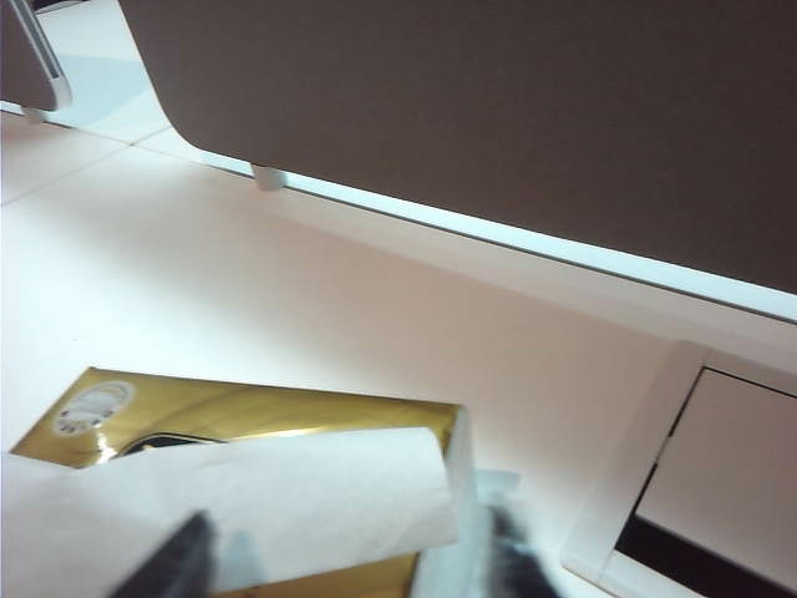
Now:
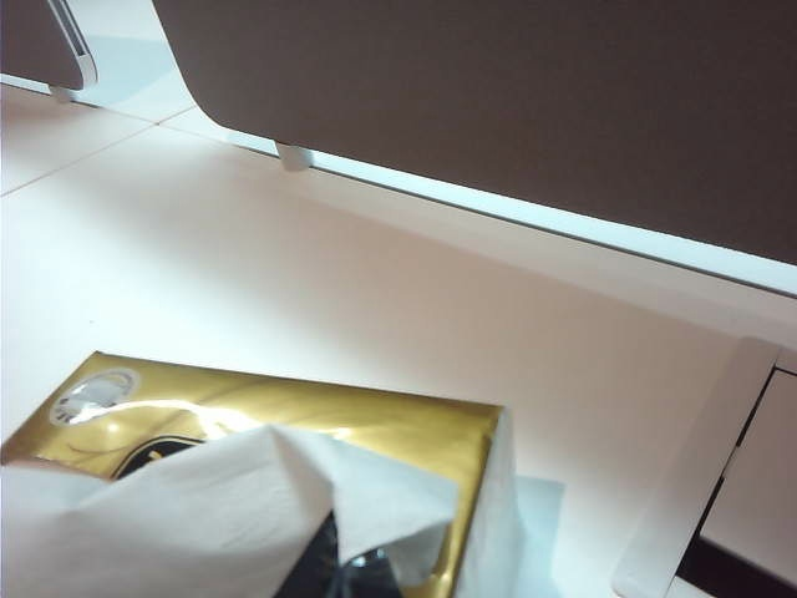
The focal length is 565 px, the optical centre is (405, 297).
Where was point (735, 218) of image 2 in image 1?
[667, 235]
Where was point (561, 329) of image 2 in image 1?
[517, 337]
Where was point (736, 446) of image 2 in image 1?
[668, 437]
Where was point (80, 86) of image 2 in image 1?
[53, 107]
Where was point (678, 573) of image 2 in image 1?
[616, 548]
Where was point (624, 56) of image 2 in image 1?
[566, 94]
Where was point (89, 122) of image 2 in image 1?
[63, 143]
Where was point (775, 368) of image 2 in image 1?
[704, 367]
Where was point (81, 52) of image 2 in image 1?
[55, 75]
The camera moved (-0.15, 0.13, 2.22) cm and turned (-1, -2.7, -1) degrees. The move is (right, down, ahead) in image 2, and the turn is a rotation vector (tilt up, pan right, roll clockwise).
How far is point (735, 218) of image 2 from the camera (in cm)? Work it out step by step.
Match in image 1: (667, 235)
Lens distortion: small
With the camera's turn undone = (667, 235) rotated by (1, 2.7, 1) degrees = (702, 228)
Parallax in x = 702 - 735 = -33 px
Pixels from centre = 702 - 405 = 297 px
Depth = (focal length · move right - pixels from centre · move ahead) / parallax = (565 · (-0.15) - 297 · 2.22) / (-33) = (-84.75 - 659.34) / (-33) = -744.09 / (-33) = 22.5 cm
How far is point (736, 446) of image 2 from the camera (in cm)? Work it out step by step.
Match in image 1: (668, 437)
Lens distortion: small
With the camera's turn undone = (668, 437) rotated by (1, 2.7, 1) degrees = (697, 435)
Parallax in x = 697 - 736 = -39 px
Pixels from centre = 697 - 405 = 292 px
Depth = (focal length · move right - pixels from centre · move ahead) / parallax = (565 · (-0.15) - 292 · 2.22) / (-39) = (-84.75 - 648.24) / (-39) = -732.99 / (-39) = 18.8 cm
